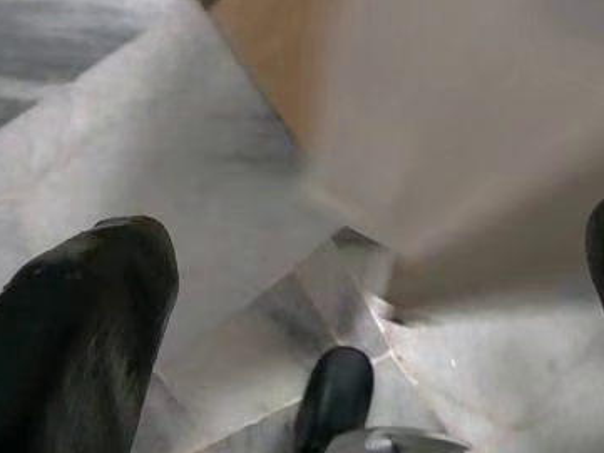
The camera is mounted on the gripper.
<question>farther from camera: pixel column 235, row 193 than pixel column 62, row 300?
Options: Yes | No</question>
<answer>Yes</answer>
<question>Roughly how far is pixel column 193, row 224 from pixel column 435, row 361 in the actual scene?
Options: 18.3 cm | 29.1 cm</question>
<answer>29.1 cm</answer>
<question>What distance is pixel column 193, row 224 from the camera at?
Options: 23.8 cm | 50.1 cm | 34.6 cm | 72.8 cm</question>
<answer>72.8 cm</answer>
<question>Compute the depth of pixel column 435, row 361 in camera coordinates.
Options: 70.3 cm | 35.7 cm</question>
<answer>70.3 cm</answer>
<question>If I'm looking through this camera, how far away is pixel column 51, row 102?
Options: 121.3 cm | 46.8 cm | 75.3 cm</question>
<answer>75.3 cm</answer>
<question>In this picture, how far from the camera is pixel column 457, row 433?
Options: 31.5 cm | 6.5 cm | 14.3 cm | 69.1 cm</question>
<answer>69.1 cm</answer>
